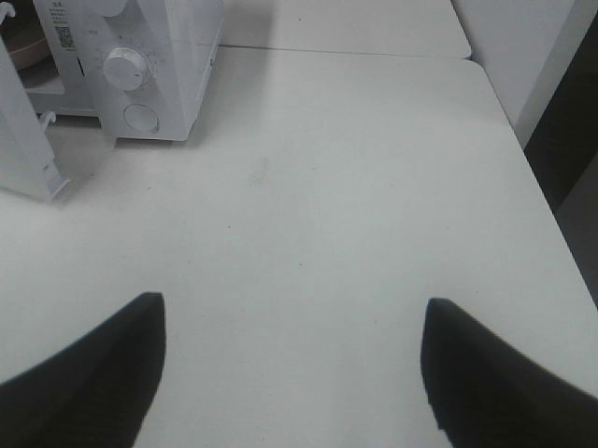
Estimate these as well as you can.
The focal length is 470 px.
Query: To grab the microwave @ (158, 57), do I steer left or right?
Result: Horizontally, the microwave @ (158, 57) is offset from the gripper to the left.
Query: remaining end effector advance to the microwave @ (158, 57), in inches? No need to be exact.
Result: Looking down the gripper's axis, the fingertips are behind the microwave @ (158, 57) by 15 in.
